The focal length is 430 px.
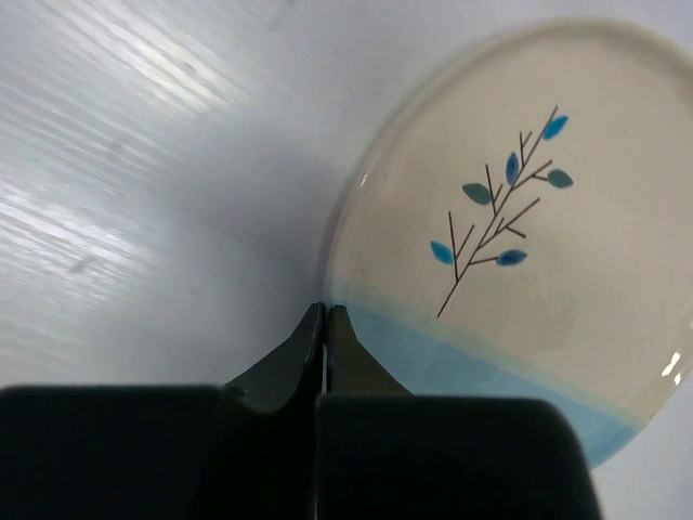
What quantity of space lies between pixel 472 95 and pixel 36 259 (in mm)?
148

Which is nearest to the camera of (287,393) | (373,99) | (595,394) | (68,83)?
(287,393)

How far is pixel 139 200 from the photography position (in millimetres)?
127

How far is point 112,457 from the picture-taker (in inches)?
1.19

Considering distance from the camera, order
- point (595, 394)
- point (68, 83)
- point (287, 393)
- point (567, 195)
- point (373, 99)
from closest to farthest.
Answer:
point (287, 393), point (68, 83), point (373, 99), point (567, 195), point (595, 394)

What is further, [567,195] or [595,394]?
[595,394]

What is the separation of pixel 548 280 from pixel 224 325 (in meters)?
0.131

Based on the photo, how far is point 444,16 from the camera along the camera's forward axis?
0.141 m

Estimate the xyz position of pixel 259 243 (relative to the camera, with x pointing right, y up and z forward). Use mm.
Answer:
(-28, 6, 141)

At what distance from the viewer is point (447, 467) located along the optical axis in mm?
30

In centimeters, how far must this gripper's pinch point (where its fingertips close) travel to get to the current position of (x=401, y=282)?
2.9

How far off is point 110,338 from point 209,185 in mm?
59

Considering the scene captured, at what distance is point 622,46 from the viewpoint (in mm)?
159

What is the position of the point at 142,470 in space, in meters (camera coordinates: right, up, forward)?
(-0.014, -0.015, 0.030)

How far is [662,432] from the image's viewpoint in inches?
9.45

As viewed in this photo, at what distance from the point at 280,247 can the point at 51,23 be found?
86 millimetres

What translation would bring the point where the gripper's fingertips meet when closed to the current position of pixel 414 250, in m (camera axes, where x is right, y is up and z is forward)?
(0.031, 0.022, 0.005)

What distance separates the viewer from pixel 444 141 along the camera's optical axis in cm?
14.8

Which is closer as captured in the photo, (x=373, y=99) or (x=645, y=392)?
(x=373, y=99)

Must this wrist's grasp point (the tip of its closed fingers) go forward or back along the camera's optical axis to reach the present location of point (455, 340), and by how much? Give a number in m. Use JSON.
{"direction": "forward", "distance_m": 0.021}

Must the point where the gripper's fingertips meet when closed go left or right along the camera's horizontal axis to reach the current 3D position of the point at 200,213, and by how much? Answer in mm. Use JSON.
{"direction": "left", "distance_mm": 39}

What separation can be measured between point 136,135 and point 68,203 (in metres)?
0.028

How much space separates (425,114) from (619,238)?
0.107 metres

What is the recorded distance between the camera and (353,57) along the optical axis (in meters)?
0.134

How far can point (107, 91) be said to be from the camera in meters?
0.117

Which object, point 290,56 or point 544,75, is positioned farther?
point 544,75

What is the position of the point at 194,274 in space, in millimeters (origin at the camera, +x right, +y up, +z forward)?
(-49, -4, 138)
